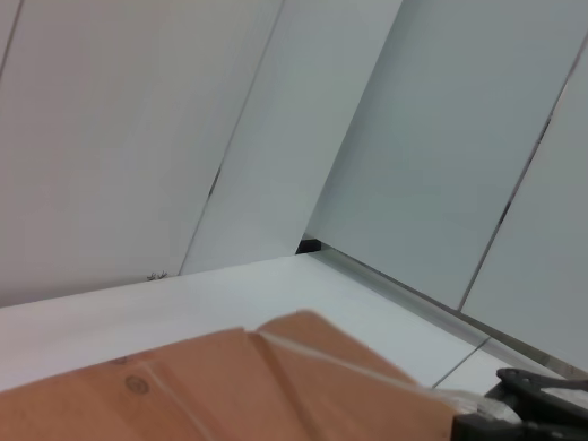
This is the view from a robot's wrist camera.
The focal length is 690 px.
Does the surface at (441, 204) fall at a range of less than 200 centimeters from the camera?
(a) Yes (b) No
(a)
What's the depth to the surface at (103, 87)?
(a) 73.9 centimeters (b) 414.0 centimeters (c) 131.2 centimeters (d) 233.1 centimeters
(a)
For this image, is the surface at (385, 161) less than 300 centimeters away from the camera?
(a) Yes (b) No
(a)
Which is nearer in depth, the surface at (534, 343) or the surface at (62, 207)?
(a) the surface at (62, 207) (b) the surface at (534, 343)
(a)
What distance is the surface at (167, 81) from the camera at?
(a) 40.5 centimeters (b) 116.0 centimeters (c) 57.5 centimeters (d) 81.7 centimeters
(d)
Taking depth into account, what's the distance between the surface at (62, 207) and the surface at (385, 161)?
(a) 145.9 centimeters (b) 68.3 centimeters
(b)
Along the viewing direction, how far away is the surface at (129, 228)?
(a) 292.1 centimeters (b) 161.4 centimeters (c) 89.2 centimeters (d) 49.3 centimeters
(c)
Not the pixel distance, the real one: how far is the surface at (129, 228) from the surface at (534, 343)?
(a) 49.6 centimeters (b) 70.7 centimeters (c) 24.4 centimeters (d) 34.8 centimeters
(b)
